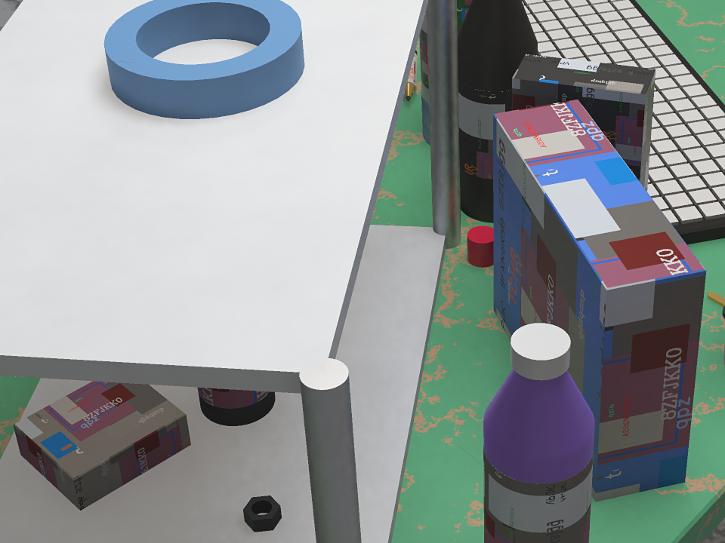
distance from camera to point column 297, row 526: 89.1 centimeters
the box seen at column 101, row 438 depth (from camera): 92.2 centimeters
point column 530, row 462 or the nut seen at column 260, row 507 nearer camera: point column 530, row 462
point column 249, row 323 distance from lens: 67.1 centimeters
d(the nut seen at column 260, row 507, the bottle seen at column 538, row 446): 20.7 centimeters
